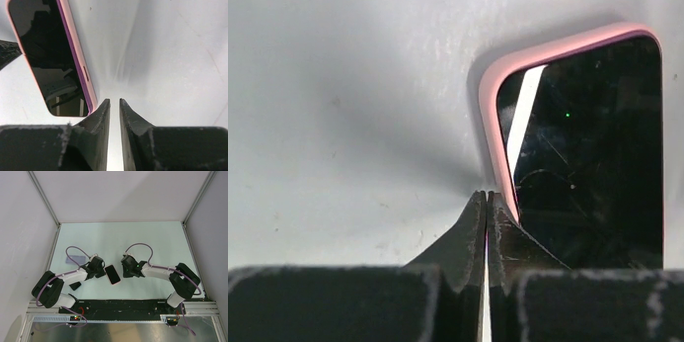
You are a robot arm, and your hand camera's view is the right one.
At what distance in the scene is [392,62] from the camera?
0.122 metres

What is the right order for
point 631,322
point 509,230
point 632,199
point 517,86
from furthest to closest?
1. point 632,199
2. point 517,86
3. point 509,230
4. point 631,322

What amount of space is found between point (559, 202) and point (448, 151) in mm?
47

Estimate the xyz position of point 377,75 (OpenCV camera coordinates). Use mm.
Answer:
(-25, -30, 123)

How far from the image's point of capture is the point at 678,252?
21.8 centimetres

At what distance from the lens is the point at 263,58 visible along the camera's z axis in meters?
0.111

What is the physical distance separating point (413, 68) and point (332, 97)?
27mm

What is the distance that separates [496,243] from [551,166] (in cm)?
5.7

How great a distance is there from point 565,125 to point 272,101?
0.311 feet

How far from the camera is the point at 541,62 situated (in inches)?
4.95

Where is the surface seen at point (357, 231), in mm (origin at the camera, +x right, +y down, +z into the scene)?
(-35, 21, 143)

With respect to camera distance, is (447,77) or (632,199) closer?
(447,77)

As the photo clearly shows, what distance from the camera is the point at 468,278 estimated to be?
7.2cm

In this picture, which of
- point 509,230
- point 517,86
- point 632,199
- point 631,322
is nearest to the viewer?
point 631,322

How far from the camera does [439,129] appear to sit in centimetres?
13.7

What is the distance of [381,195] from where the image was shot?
0.140 metres

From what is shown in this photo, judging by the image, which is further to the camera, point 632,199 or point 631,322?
point 632,199

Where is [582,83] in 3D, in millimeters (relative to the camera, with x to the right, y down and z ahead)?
(44, -31, 131)

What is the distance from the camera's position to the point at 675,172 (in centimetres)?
18.9

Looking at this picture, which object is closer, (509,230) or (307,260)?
(509,230)

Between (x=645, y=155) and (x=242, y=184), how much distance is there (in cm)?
14.8

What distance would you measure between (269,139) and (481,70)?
70mm

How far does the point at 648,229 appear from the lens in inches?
6.79
